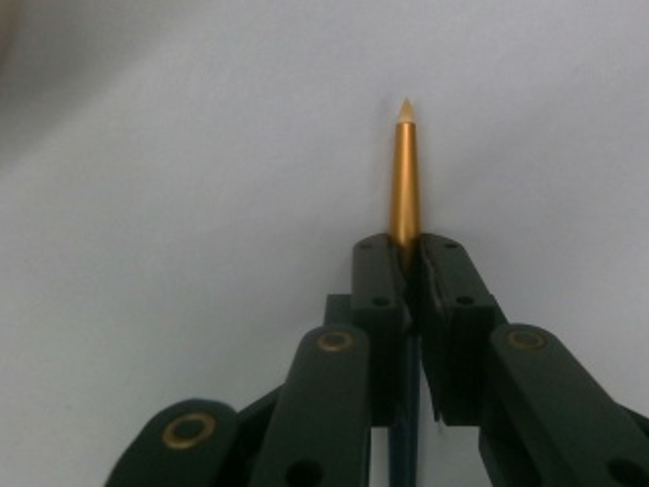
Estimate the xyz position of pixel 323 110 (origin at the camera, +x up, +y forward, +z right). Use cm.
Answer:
(3.1, 10.3, 0.0)

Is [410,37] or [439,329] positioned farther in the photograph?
[410,37]

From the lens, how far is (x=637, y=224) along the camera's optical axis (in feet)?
0.339

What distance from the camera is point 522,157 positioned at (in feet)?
0.337

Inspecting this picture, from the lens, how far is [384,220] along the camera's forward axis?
0.104 meters

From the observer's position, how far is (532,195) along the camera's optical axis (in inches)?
4.08

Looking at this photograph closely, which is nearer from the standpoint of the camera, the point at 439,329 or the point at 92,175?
the point at 439,329

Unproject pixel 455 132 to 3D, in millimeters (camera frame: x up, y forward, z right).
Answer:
(26, 103, 31)

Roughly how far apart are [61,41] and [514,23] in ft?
0.339

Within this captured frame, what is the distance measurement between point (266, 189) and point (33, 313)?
6.4 cm

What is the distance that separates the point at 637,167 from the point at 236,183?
98mm

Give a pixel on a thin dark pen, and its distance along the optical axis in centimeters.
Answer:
[404,169], 10.2 centimeters

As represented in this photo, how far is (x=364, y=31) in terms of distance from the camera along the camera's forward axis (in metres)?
0.101

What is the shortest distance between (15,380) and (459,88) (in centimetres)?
12.9

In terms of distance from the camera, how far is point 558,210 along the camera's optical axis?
0.104 meters

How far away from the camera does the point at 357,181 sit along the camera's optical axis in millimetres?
105

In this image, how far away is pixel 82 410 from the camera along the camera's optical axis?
114 millimetres
